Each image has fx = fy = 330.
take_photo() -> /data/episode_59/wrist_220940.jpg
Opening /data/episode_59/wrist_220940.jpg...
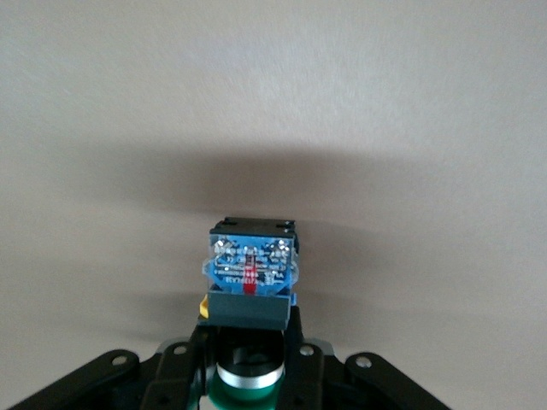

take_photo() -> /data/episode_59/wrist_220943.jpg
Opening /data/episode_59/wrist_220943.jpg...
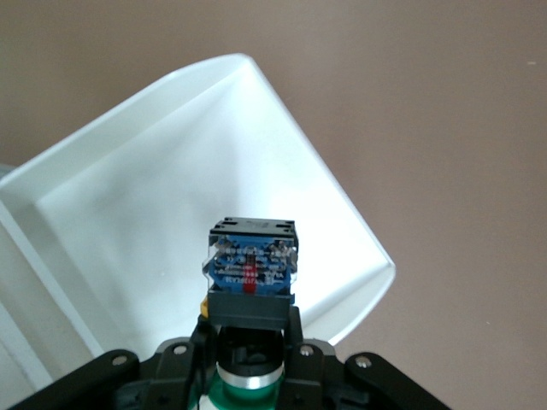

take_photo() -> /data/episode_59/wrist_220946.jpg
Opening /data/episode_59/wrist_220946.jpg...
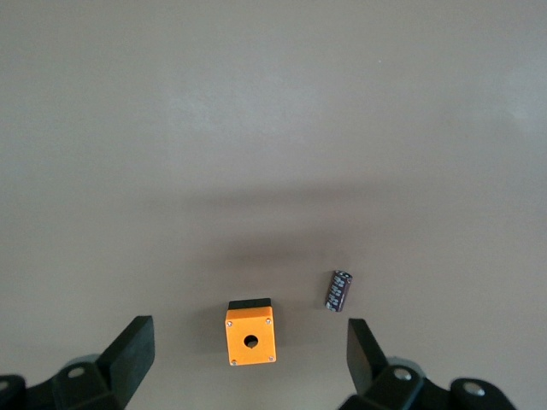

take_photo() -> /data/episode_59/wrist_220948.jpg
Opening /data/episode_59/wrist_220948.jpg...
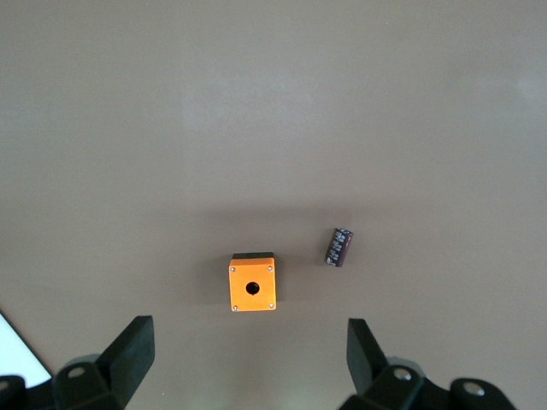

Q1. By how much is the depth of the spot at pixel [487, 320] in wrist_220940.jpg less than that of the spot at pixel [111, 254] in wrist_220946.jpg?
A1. 358 millimetres

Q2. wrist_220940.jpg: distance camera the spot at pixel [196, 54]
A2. roughly 153 millimetres

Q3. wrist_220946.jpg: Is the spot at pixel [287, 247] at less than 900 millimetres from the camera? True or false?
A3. true

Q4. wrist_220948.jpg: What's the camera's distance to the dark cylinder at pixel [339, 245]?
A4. roughly 557 millimetres

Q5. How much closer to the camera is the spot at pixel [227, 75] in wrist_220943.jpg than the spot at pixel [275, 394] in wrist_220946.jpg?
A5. 257 millimetres

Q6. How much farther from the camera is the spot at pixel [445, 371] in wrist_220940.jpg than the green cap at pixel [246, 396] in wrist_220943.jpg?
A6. 54 millimetres

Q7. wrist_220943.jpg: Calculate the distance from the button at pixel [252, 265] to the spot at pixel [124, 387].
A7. roughly 57 millimetres

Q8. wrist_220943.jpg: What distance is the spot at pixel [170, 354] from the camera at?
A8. roughly 115 millimetres

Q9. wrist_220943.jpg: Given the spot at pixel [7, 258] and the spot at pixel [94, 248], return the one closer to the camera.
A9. the spot at pixel [7, 258]

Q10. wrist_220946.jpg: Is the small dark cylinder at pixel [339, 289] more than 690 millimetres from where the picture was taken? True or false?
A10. false

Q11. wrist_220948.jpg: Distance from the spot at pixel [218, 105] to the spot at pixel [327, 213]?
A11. roughly 256 millimetres

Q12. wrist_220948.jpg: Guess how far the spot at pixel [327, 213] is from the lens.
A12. roughly 571 millimetres

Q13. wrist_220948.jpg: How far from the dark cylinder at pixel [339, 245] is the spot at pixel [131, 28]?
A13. roughly 478 millimetres

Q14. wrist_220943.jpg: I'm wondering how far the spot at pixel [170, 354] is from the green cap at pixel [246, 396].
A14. roughly 35 millimetres

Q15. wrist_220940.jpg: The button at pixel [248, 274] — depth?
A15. roughly 130 millimetres

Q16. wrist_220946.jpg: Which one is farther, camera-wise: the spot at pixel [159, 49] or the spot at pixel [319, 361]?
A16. the spot at pixel [319, 361]

